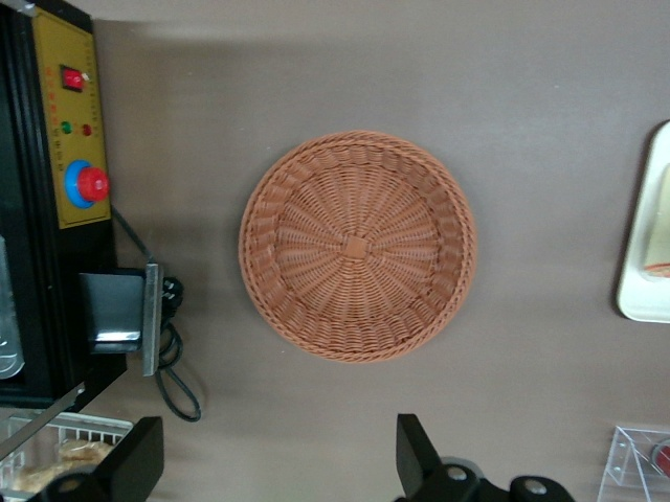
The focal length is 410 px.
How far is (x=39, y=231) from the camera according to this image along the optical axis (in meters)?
0.436

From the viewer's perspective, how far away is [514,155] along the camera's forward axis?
20.39 inches

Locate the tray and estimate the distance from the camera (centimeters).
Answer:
[641,251], 53.0 centimeters

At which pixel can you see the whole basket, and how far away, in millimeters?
(357, 245), 540 millimeters

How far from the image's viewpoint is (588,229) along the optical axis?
0.533m

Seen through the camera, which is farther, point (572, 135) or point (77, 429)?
point (77, 429)

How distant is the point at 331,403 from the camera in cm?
60.8

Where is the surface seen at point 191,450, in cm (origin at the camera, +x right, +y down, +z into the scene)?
(-23.4, 30.9, 64.2)

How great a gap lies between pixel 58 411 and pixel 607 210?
2.371ft

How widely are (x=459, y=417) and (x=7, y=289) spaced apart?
1.972ft

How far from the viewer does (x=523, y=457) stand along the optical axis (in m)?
0.609

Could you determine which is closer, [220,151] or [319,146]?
[319,146]

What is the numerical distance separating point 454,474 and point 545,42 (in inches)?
21.45

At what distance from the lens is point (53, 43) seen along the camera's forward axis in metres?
0.433

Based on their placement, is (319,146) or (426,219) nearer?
(319,146)

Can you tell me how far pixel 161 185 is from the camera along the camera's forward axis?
551 millimetres

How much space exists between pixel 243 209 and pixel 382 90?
239 millimetres

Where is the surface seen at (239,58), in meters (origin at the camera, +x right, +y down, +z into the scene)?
(-0.125, -0.251, 0.511)

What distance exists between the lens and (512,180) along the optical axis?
525mm
